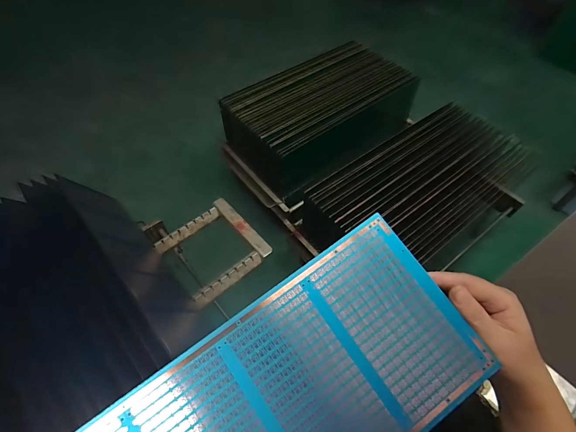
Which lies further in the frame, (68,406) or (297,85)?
(297,85)

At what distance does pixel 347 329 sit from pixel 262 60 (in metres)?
1.95

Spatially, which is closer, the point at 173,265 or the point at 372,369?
the point at 372,369

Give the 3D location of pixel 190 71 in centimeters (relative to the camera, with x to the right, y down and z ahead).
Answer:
(-53.0, -78.3, 171.4)

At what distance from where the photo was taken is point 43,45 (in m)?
1.28

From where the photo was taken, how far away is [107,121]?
4.805 ft

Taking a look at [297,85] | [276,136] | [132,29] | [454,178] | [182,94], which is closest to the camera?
[454,178]

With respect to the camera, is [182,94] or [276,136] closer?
[276,136]

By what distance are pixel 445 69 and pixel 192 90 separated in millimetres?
1305

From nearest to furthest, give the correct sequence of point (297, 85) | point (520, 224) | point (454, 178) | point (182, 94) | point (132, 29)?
point (454, 178) → point (297, 85) → point (520, 224) → point (132, 29) → point (182, 94)

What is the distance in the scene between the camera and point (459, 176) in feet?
2.65

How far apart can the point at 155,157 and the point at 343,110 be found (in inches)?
40.80

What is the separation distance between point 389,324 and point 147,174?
60.03 inches

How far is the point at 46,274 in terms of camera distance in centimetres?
46.4

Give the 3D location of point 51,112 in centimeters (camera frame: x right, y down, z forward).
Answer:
(-100.0, -43.8, 133.3)

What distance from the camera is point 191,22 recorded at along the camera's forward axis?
5.384 ft

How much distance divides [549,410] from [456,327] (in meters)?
0.10

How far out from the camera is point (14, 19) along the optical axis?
120.7cm

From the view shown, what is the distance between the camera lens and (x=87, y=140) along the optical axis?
1413 mm

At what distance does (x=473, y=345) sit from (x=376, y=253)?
0.10 meters

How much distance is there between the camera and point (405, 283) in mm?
267

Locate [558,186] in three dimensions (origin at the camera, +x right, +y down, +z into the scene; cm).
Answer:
(103.3, -11.4, 120.4)

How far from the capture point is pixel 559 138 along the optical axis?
45.97 inches
